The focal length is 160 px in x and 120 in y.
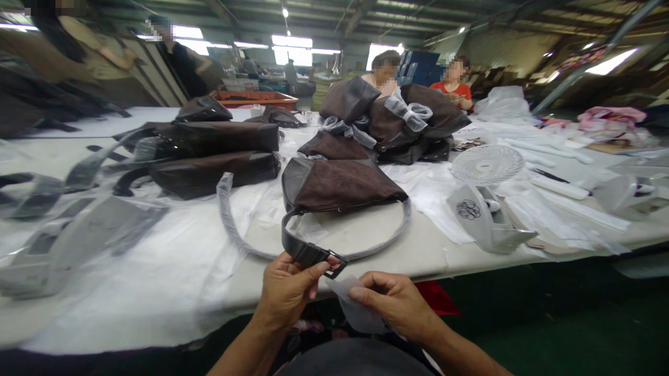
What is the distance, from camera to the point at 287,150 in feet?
2.364

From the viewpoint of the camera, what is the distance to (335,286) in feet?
0.765

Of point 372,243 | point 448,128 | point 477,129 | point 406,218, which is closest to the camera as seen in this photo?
point 372,243

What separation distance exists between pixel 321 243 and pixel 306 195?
5.99 inches

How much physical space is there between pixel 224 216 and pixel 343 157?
0.433 m

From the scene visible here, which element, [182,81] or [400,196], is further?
[182,81]

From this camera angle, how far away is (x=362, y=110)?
1.975ft

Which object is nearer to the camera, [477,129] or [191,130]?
[191,130]

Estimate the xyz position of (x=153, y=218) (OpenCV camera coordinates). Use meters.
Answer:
(-0.456, 0.107, 0.408)

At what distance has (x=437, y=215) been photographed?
1.560ft

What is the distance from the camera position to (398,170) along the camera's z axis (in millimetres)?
652

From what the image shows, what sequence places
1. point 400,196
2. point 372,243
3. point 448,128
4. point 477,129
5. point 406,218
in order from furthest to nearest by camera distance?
point 477,129 > point 448,128 > point 400,196 > point 406,218 > point 372,243

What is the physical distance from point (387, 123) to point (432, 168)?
1.022ft

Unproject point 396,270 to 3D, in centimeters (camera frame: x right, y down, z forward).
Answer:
(12.5, 23.0, 33.6)

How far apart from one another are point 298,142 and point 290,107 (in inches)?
61.44

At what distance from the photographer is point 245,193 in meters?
0.492

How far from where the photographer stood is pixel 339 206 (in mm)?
383

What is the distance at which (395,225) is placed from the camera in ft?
1.416

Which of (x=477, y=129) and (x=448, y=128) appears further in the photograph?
(x=477, y=129)

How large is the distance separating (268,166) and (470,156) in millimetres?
635

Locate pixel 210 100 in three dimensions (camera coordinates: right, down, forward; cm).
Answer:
(-51.3, -47.2, 66.9)

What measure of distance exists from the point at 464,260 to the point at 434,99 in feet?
2.181

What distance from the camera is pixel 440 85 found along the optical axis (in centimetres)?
153.0
